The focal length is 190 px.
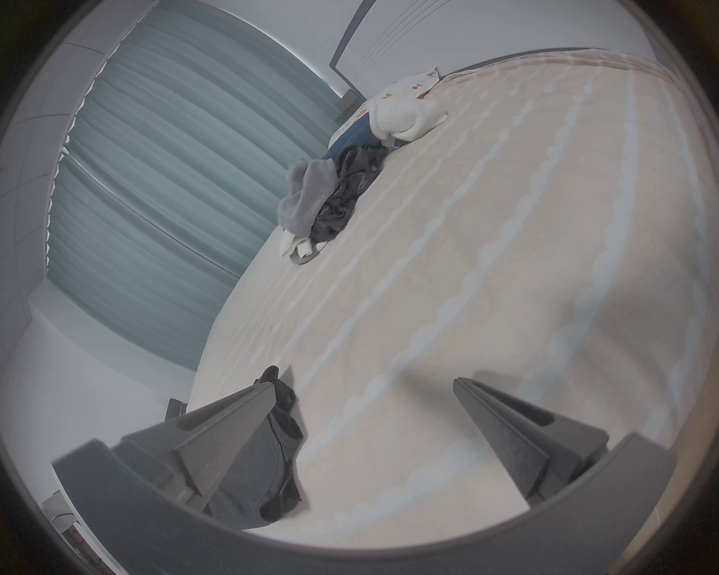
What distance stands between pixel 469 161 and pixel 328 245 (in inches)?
10.53

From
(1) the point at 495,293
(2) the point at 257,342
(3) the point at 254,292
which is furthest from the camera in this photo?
(3) the point at 254,292

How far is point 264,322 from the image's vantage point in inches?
16.02

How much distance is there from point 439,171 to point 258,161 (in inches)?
59.38

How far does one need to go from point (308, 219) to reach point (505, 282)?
0.305m

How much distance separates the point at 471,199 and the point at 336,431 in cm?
25.4

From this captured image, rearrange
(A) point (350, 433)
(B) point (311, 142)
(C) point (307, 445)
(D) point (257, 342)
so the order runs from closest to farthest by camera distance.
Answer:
(A) point (350, 433) < (C) point (307, 445) < (D) point (257, 342) < (B) point (311, 142)

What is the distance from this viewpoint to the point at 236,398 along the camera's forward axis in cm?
6.6

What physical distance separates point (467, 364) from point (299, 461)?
0.189 metres

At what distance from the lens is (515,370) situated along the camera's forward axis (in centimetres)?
8.5

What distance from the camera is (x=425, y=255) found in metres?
0.179

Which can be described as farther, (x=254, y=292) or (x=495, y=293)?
(x=254, y=292)

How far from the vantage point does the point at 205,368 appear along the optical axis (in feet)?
2.522

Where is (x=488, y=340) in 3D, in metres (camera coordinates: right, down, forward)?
(0.080, 0.033, 0.105)

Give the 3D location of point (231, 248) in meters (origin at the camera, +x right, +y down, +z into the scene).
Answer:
(-1.087, -0.335, 1.453)

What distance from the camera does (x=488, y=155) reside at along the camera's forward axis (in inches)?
6.95

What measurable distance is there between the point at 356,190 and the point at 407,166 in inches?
4.75

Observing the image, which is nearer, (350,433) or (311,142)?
(350,433)

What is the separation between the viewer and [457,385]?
0.290 feet

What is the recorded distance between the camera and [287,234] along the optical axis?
359 millimetres

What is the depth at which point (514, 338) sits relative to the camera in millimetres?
94

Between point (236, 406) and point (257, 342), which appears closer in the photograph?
point (236, 406)

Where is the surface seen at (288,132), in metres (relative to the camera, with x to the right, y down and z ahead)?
(-0.520, -1.149, 1.151)
